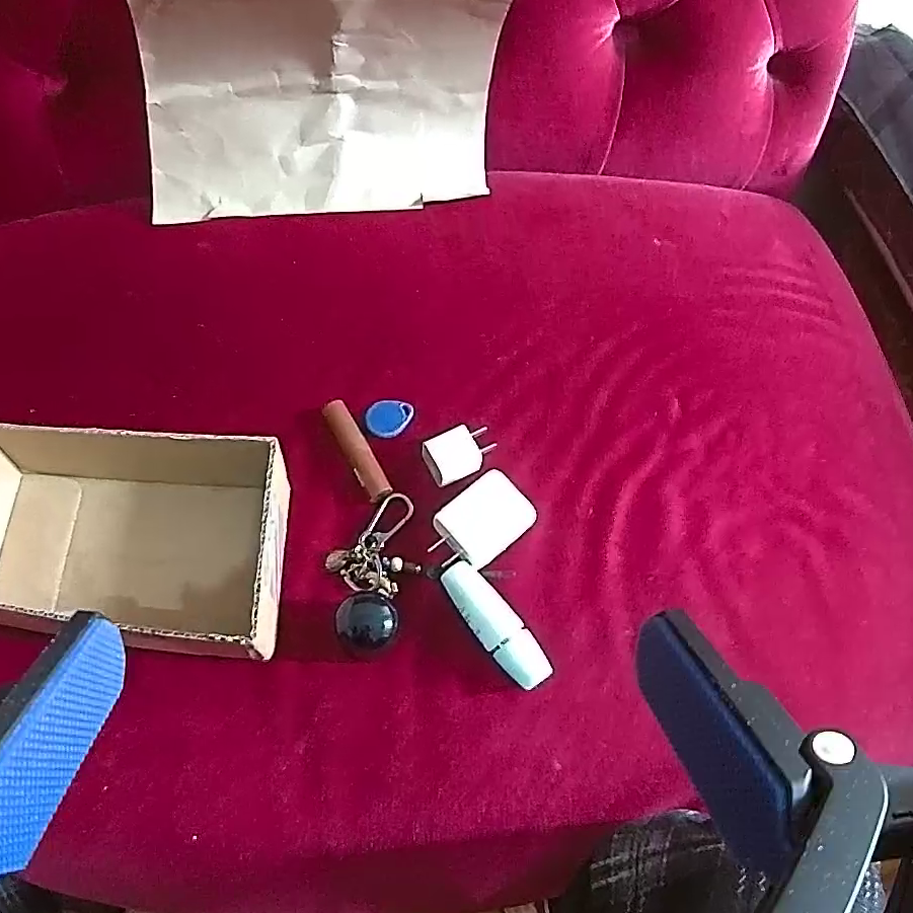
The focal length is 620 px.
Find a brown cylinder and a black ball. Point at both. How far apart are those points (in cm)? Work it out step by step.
Brown cylinder: pixel (336, 415), depth ≈ 41.6 cm
Black ball: pixel (365, 621), depth ≈ 33.4 cm
Difference in the image plane ≈ 11.9 cm
Depth difference = 41.6 − 33.4 = 8.2 cm
Straight-line distance = √(difference in the image plane² + depth difference²) = √(11.9² + 8.2²) = 14.5 cm
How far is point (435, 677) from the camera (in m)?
0.351
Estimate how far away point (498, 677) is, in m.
0.351
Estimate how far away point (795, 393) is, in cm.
44.9
